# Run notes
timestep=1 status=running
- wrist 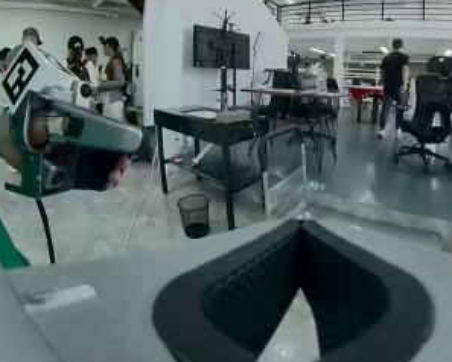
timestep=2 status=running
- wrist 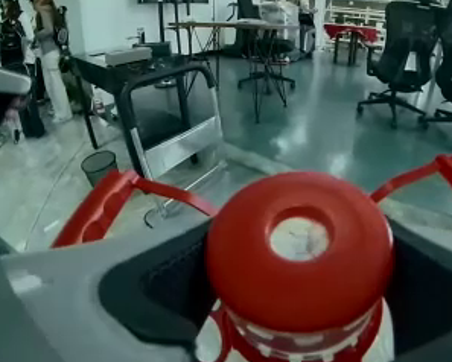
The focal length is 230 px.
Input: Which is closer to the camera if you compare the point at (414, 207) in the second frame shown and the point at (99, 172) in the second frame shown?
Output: Depth-wise, of the point at (414, 207) in the second frame shown and the point at (99, 172) in the second frame shown, the nearer is the point at (414, 207) in the second frame shown.
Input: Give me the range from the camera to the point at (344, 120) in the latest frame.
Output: The point at (344, 120) in the latest frame has a depth from the camera of 1.63 m.
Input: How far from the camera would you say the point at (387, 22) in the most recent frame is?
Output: Judging by eye, the point at (387, 22) in the most recent frame is 1.06 m from the camera.
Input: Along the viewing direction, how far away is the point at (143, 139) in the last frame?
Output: The camera depth at the point at (143, 139) in the last frame is 1.56 m.
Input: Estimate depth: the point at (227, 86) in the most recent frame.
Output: In camera coordinates, the point at (227, 86) in the most recent frame has a depth of 2.54 m.
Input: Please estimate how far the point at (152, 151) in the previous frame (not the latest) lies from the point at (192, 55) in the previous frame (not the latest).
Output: As the crow flies, the point at (152, 151) in the previous frame (not the latest) to the point at (192, 55) in the previous frame (not the latest) is 1.66 m.
